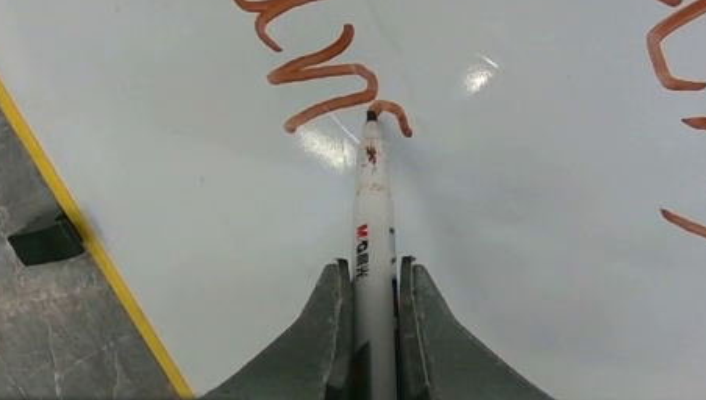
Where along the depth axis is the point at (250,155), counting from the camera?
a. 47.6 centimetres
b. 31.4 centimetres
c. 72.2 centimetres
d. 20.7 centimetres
d
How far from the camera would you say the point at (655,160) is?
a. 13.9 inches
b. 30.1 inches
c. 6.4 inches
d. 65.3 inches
c
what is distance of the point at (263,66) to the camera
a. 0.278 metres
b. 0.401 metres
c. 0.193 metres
c
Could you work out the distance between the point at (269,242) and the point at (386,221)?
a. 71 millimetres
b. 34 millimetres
a
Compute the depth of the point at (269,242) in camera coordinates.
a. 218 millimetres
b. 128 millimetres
a
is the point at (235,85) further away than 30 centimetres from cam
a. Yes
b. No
b
